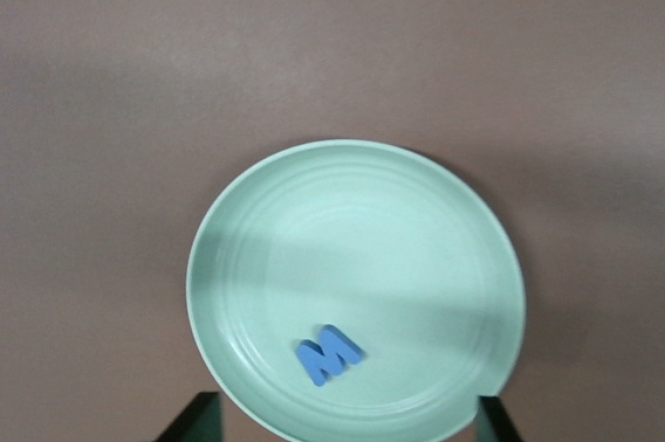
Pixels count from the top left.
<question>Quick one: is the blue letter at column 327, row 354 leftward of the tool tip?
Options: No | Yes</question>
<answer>Yes</answer>
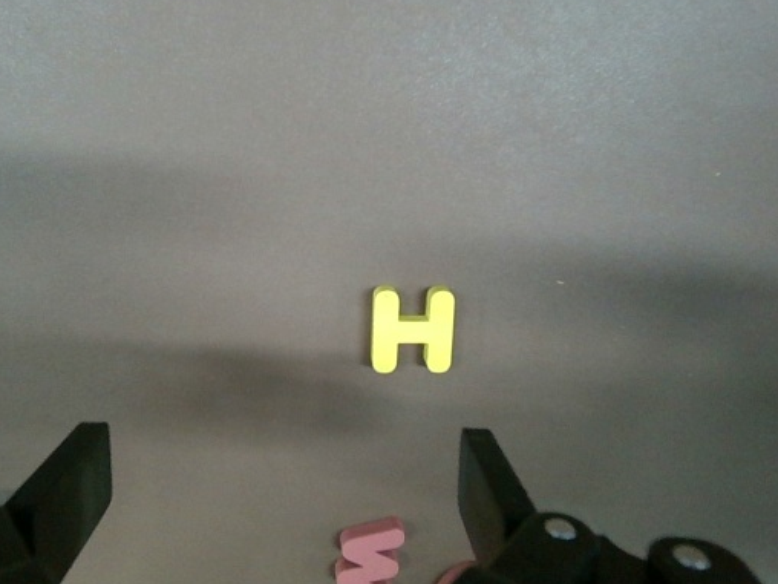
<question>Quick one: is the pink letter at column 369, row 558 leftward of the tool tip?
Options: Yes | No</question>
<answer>No</answer>
